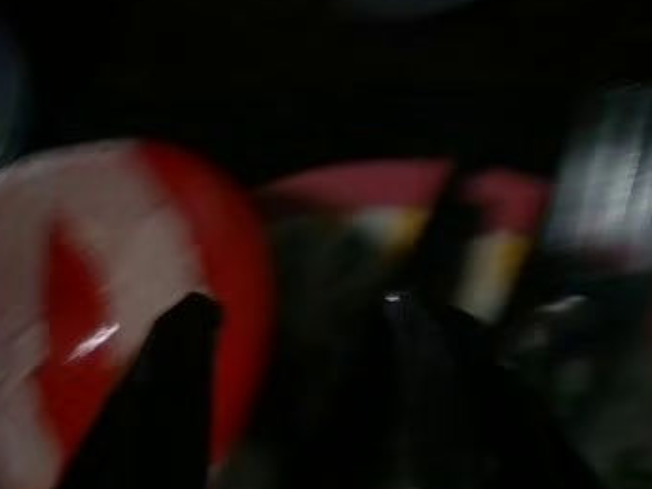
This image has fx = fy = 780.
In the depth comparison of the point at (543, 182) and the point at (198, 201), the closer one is the point at (198, 201).
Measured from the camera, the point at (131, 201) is 20 centimetres away.
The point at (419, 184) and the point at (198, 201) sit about 7 centimetres from each other.
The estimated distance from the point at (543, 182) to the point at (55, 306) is 14 centimetres.
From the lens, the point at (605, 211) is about 19 centimetres away.
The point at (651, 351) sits 18 centimetres from the camera.
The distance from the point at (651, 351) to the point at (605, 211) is 3 centimetres.
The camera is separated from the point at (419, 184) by 23 centimetres.
